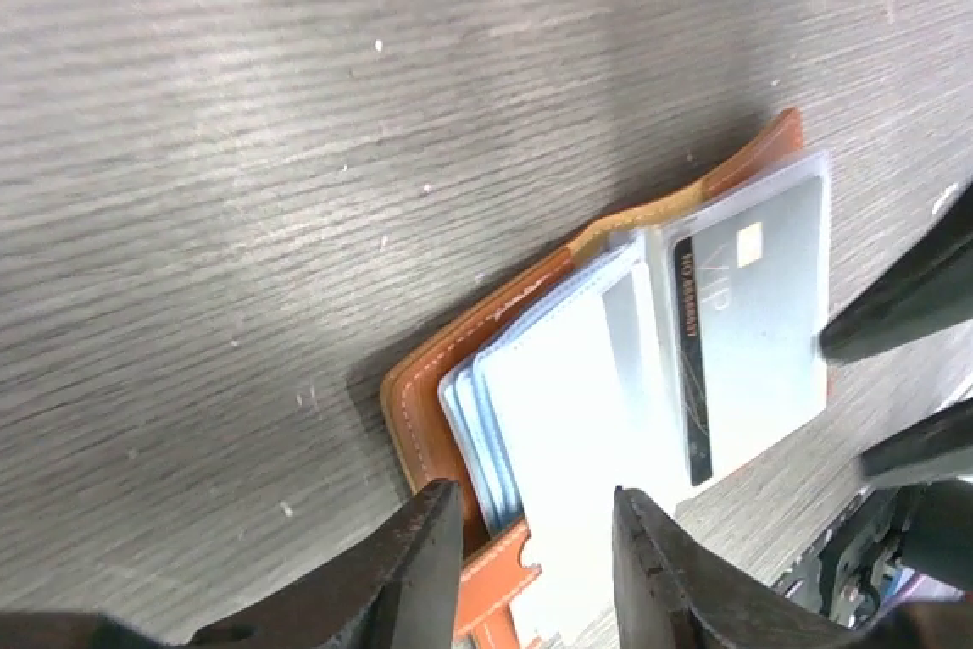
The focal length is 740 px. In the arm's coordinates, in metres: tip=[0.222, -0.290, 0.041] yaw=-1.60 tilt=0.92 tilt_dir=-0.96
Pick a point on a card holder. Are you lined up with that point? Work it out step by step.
Card holder: pixel (499, 575)
Where the gripper would land if lowered vertically: (491, 477)
Error right in the image ≈ 0.001 m
Error up in the image ≈ -0.025 m
Image right, in the arm's axes = (cos(yaw), sin(yaw)) = (cos(-1.60), sin(-1.60)) = (-0.029, -1.000)
Image up, in the arm's axes = (-sin(yaw), cos(yaw)) = (1.000, -0.029)
Move = error right × image right + error up × image up = 0.001 × (-0.029, -1.000) + (-0.025) × (1.000, -0.029) = (-0.025, 0.000) m
New position = tip + move = (0.222, -0.290) + (-0.025, 0.000) = (0.197, -0.290) m
Length of the move = √((-0.025)² + 0.000²) = 0.025 m
Lined up (within 0.02 m)? 0.025 ≥ 0.02, so no
